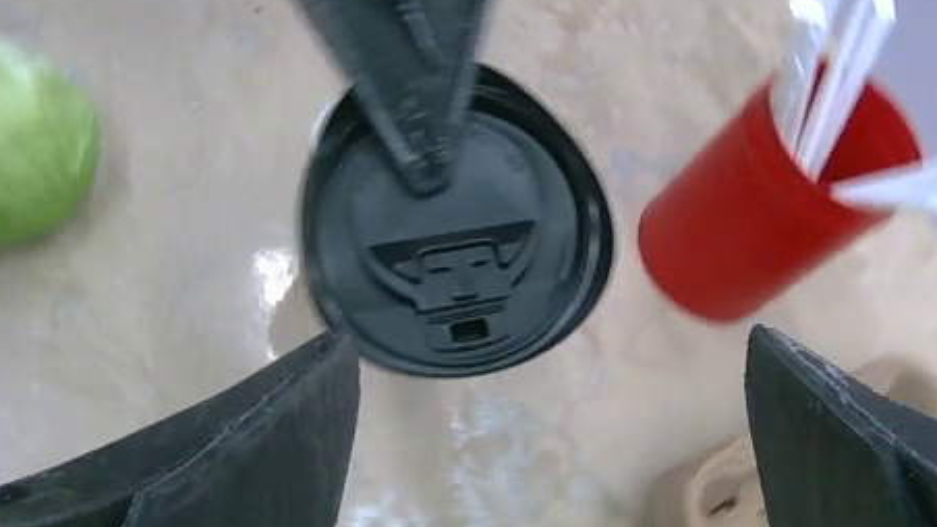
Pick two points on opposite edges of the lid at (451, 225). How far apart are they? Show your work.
Actual size ≈ 8.8 cm
Endpoints: (302, 253), (604, 198)
Size in pixels = √((604 - 302)² + (253 - 198)²) = 307 px
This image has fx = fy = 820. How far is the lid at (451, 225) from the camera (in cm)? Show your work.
Distance from the camera = focal length · actual size / size in pixels = 820 · 8.8 / 307 = 23.5 cm
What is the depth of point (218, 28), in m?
0.511
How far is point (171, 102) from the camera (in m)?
0.475
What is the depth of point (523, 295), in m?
0.238
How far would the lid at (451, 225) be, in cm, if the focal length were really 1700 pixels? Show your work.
Distance from the camera = focal length · actual size / size in pixels = 1700 · 8.8 / 307 = 48.7 cm
